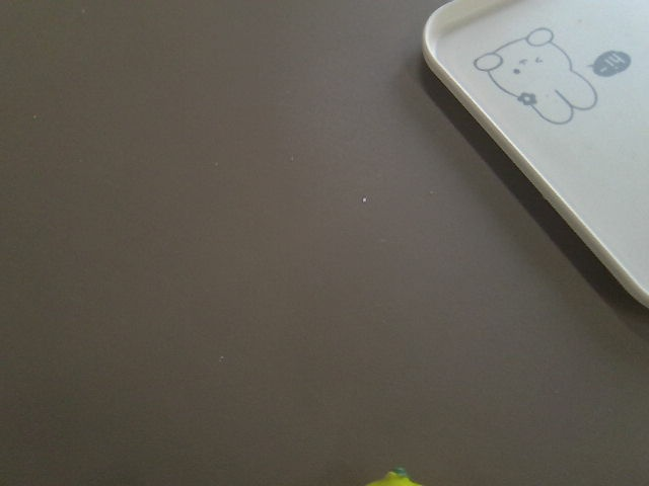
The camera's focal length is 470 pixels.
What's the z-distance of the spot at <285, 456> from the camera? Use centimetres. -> 19.5cm.
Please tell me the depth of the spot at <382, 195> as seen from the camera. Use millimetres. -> 244mm.
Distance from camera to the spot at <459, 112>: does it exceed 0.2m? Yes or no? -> Yes.
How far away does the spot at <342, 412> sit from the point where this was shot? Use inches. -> 8.0in.
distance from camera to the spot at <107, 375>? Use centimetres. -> 20.6cm.
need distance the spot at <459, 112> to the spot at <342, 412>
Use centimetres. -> 17.4cm.
